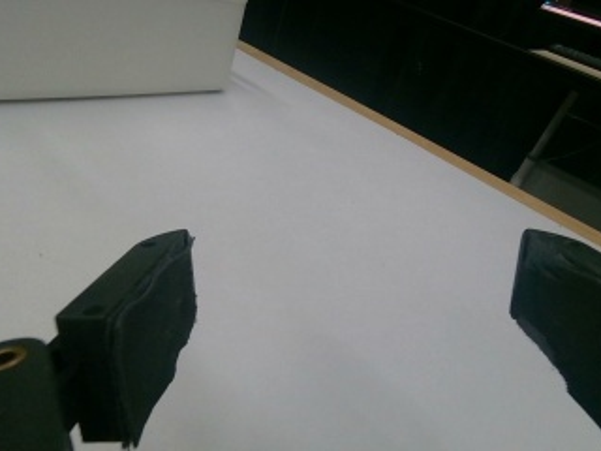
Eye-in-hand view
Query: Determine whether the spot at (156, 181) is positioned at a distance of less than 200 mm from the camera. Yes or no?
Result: No
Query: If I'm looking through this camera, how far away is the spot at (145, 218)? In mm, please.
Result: 245 mm
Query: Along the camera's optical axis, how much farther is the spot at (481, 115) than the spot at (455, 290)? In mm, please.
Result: 1397 mm
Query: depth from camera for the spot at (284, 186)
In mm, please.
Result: 316 mm
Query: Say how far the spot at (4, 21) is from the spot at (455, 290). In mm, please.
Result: 347 mm
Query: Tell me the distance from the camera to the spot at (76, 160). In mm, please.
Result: 274 mm
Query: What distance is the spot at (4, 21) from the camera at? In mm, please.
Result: 276 mm
